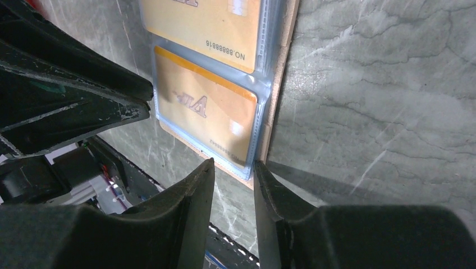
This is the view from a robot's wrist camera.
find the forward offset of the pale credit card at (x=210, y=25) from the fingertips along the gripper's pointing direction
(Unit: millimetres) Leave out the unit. 29
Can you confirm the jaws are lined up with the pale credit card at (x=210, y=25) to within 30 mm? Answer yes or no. No
